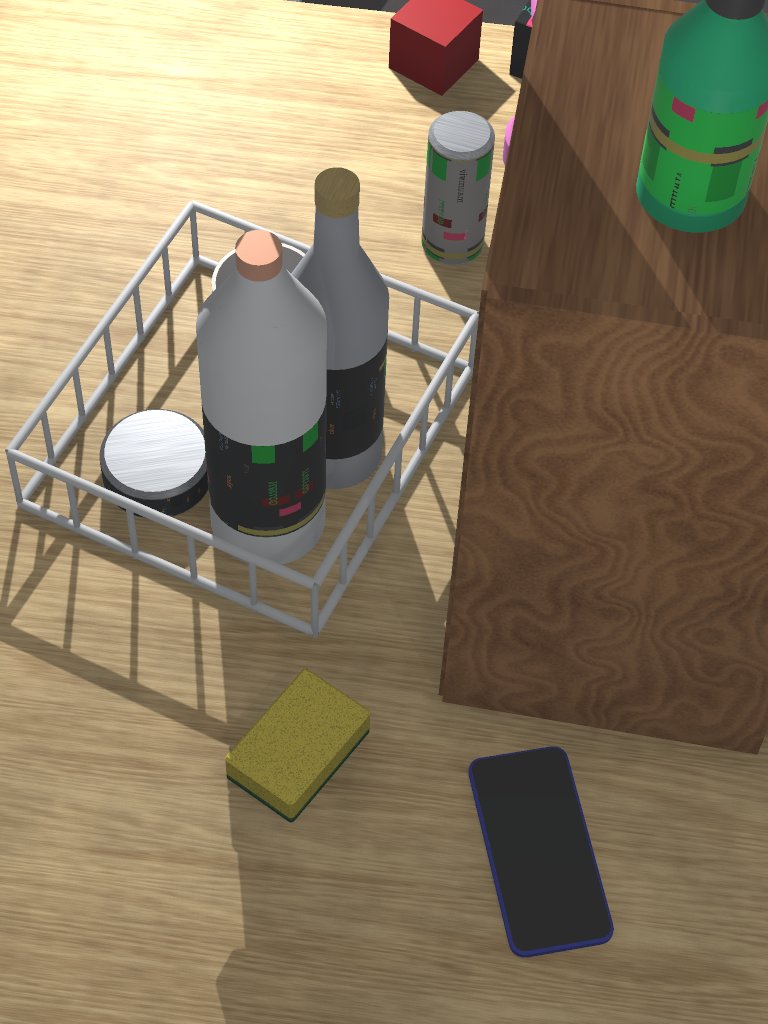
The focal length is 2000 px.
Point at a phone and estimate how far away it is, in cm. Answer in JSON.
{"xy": [540, 852], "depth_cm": 138.0}
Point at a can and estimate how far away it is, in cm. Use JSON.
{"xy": [457, 187], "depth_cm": 160.3}
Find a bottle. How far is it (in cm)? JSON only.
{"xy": [348, 329], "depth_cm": 139.9}
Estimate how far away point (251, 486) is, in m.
1.427
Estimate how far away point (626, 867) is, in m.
1.385
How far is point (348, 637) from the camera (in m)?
1.481
